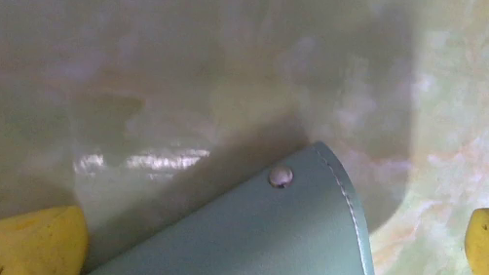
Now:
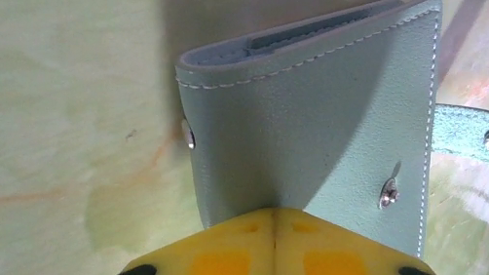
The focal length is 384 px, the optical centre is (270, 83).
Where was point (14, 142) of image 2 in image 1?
out of view
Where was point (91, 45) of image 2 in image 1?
out of view
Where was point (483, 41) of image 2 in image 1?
out of view
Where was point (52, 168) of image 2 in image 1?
out of view
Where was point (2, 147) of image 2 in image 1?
out of view
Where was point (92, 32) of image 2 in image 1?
out of view
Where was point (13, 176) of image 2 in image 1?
out of view
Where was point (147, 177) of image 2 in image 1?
out of view
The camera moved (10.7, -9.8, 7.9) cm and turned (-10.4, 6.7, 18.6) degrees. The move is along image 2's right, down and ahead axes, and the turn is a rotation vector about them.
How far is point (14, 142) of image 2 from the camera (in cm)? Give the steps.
In image 1: out of view, so can't triangulate
Depth by eye ≈ 6.4 cm
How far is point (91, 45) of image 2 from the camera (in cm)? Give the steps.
In image 1: out of view, so can't triangulate
Depth by eye ≈ 6.8 cm
